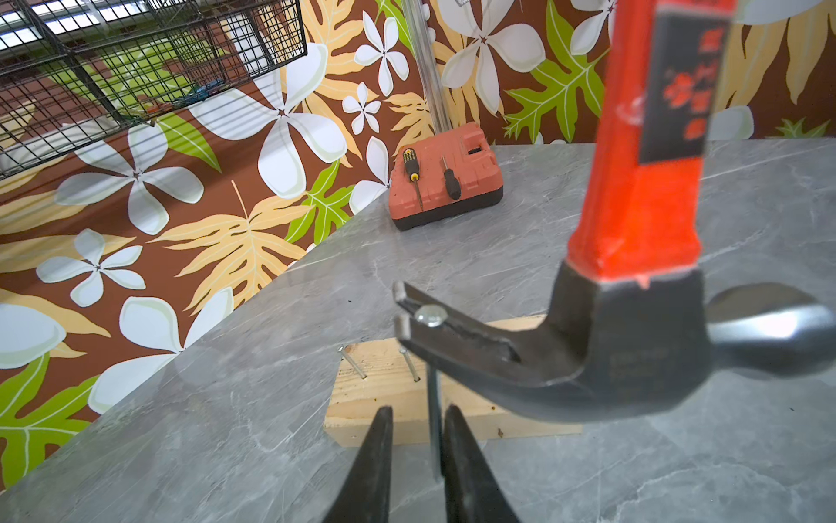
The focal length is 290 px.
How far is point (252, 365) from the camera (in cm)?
39.3
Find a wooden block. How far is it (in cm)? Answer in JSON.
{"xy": [387, 387], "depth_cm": 25.5}
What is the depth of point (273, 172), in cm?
53.4
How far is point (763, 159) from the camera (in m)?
0.360
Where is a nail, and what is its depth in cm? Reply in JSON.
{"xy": [355, 365], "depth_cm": 28.0}
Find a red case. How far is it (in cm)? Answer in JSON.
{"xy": [463, 146], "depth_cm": 55.4}
